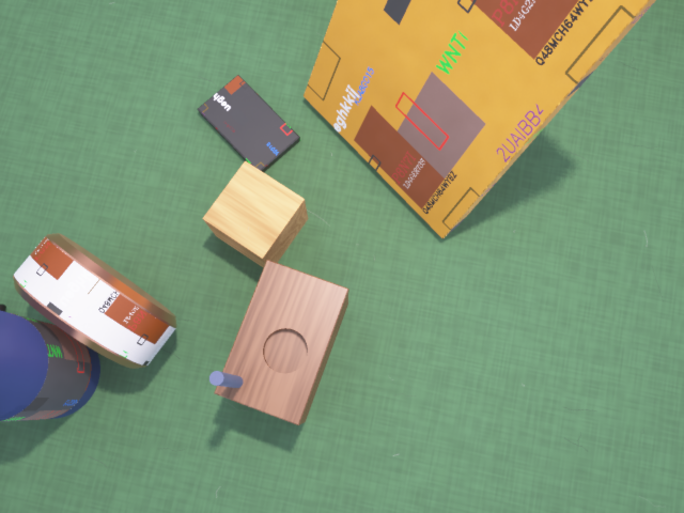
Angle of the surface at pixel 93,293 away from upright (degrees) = 73
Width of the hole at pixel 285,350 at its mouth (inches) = 0.9
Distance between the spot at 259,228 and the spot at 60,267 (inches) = 4.2
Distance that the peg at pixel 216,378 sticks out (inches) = 2.2
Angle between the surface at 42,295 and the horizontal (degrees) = 11
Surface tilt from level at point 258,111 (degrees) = 0
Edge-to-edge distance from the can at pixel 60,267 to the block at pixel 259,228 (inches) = 2.1
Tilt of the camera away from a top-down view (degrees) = 12
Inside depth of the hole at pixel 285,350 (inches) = 0.2
